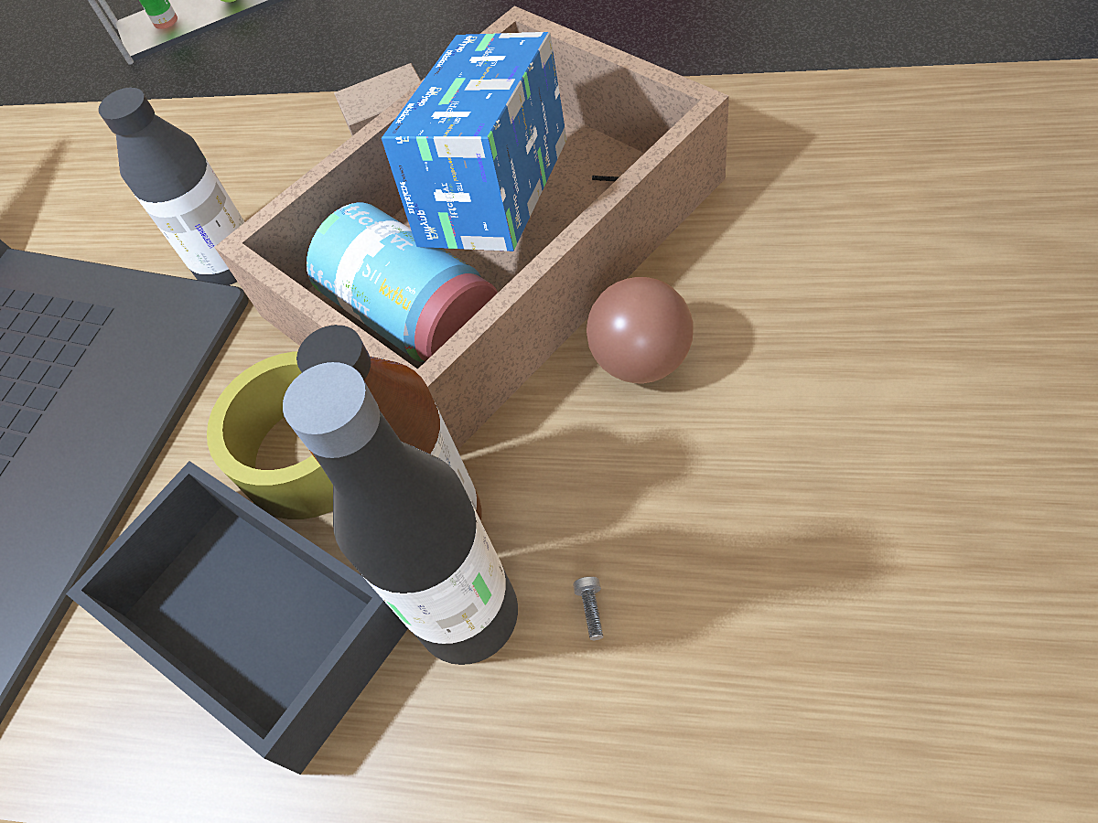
depth of the box at pixel (479, 141)
Answer:
approx. 485 mm
Tell me if the surface at (563, 170) is beyond 1100 mm from the camera.
Answer:
no
How far does the surface at (476, 577) lie from the point of view of this shot?
Answer:
approx. 411 mm
Kindly provide the distance between the bolt at pixel (590, 604) and the box at pixel (479, 141).
Answer:
approx. 266 mm
Distance of the ball at pixel (640, 330) relative to the jar at pixel (393, 280)?
Answer:
approx. 158 mm
Please give distance of the surface at (476, 577) from the surface at (123, 582).
Answer:
approx. 240 mm
What depth would a depth sensor at the camera report for the jar at pixel (393, 280)?
Answer:
approx. 545 mm
